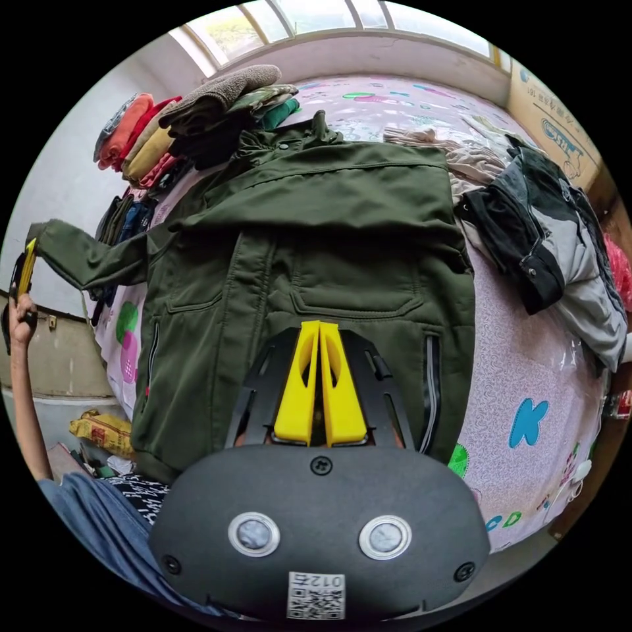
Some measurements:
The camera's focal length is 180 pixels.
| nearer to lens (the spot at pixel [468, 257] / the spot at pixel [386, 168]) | The spot at pixel [468, 257]. |
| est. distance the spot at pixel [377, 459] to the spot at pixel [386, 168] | 0.363 metres. |
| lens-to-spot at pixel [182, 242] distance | 0.315 metres. |
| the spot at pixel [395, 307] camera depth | 0.200 metres. |
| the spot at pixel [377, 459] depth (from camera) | 0.044 metres. |
